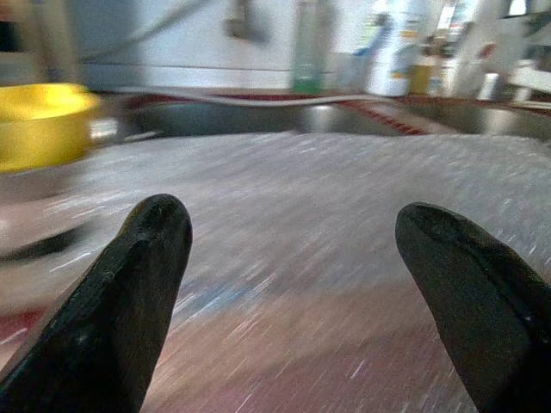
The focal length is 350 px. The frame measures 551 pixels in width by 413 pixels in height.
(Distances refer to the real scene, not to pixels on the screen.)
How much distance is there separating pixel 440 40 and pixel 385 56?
0.552 ft

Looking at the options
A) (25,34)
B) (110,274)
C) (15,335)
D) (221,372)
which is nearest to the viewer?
(110,274)

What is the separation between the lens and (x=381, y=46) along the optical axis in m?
0.704

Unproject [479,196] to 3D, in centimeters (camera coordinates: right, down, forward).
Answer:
(14.8, -0.6, 25.6)

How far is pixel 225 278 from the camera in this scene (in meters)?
0.170

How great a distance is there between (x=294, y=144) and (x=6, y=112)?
23.4cm

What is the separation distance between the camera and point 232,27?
625 mm

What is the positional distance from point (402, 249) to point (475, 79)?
0.885 metres

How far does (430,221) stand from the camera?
0.089 meters

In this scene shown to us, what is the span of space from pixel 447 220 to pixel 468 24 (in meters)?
0.832

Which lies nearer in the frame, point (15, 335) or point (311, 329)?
point (15, 335)

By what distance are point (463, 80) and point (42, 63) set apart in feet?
2.683

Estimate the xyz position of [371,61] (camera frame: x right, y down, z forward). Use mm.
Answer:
(194, -302, 728)

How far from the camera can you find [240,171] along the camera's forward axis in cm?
24.4

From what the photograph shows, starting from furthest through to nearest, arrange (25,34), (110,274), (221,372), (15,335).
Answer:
(25,34) → (221,372) → (15,335) → (110,274)

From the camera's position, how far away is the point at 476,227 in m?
0.081

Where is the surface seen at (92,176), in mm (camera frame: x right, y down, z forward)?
(-120, -18, 223)

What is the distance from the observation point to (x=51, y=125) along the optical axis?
225 millimetres

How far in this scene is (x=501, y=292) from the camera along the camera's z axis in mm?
63

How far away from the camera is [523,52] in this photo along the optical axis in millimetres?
811

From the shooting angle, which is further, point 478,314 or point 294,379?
point 294,379

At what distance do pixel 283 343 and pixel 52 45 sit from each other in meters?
0.447

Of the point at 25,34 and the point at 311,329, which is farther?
the point at 25,34
